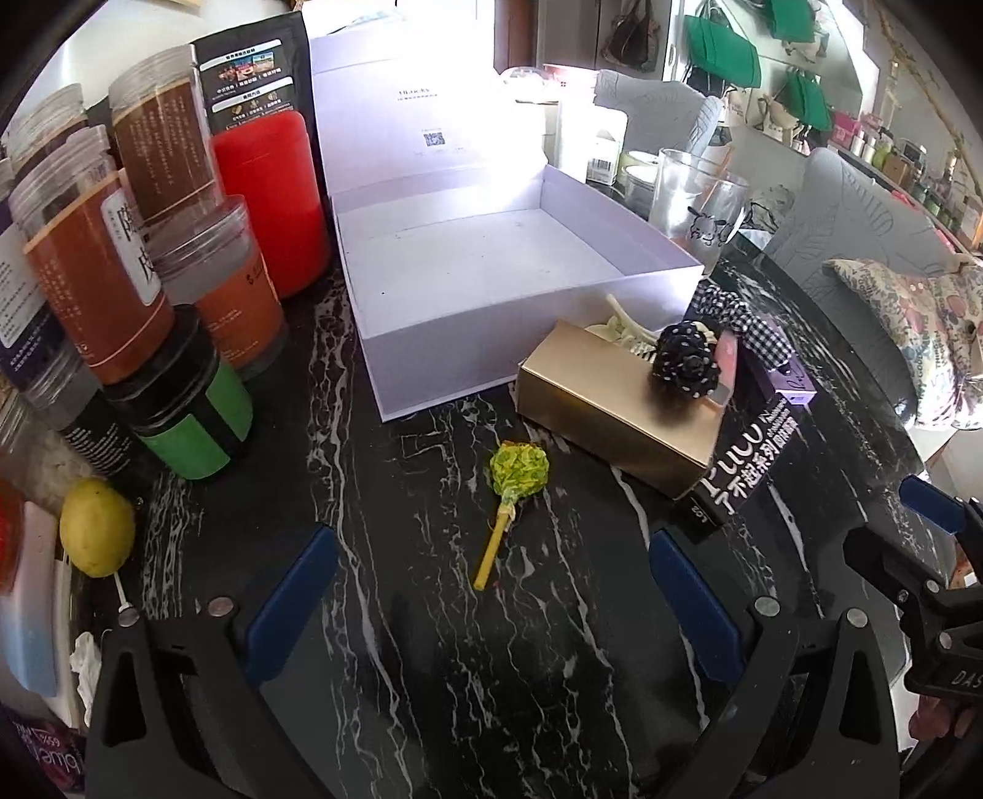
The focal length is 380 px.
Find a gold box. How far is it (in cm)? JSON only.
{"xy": [582, 386], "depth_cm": 17.0}
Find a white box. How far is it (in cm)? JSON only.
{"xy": [469, 245], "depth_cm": 31.2}
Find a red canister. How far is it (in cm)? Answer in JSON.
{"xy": [264, 157], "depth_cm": 17.8}
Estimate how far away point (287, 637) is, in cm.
6.9
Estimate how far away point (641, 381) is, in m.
0.173
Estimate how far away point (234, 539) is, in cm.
15.6
